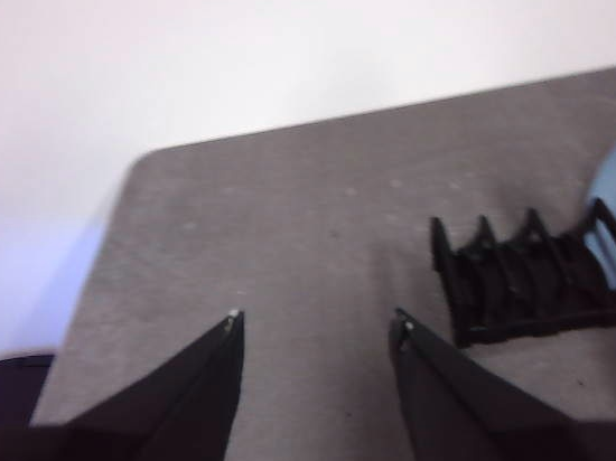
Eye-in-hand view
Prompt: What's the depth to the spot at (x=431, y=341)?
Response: 109 millimeters

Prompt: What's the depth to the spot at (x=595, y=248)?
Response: 549 millimeters

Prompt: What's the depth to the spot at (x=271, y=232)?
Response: 705 millimeters

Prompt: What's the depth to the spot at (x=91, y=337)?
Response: 633 millimeters

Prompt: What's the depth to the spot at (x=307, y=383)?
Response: 534 millimeters

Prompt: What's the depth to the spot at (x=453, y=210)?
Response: 668 millimeters

